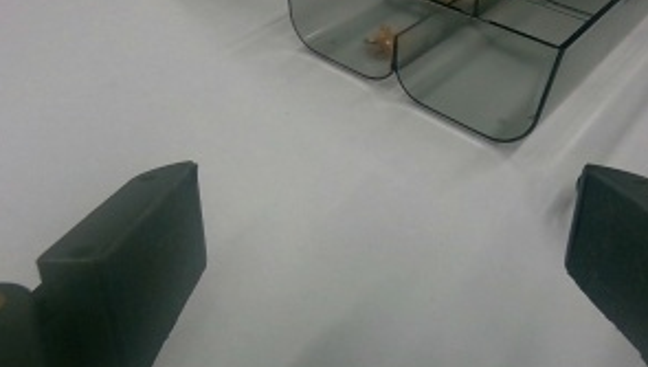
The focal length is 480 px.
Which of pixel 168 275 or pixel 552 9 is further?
pixel 552 9

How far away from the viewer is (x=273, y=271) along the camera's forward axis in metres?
0.142

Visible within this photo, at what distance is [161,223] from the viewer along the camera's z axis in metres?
0.083

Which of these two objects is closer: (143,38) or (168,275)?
(168,275)

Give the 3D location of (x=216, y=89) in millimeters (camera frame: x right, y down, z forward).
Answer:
(-46, -40, 209)

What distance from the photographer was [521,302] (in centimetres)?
13.0

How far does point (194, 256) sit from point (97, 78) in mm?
156

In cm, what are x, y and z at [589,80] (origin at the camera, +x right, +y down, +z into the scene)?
(11.7, -4.5, 20.4)

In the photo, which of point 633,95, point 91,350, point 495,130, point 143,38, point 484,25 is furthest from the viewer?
point 143,38

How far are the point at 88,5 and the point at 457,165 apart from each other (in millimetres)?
221

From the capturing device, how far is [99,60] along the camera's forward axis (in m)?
0.230

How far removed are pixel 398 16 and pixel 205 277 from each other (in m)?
0.112

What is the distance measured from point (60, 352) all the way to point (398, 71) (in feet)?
0.505

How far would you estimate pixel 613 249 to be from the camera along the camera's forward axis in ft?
0.256

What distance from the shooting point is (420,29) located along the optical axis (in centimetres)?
16.9

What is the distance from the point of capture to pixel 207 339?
0.128 metres

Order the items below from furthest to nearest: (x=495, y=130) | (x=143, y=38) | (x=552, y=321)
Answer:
(x=143, y=38), (x=495, y=130), (x=552, y=321)

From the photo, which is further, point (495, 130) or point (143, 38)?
point (143, 38)

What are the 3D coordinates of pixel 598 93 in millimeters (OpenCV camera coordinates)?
(117, -38, 197)

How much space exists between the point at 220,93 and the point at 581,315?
15.9 cm

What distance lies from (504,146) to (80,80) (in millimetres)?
183

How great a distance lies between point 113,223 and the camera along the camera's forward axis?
7.7 centimetres

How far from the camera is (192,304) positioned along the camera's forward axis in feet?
0.446
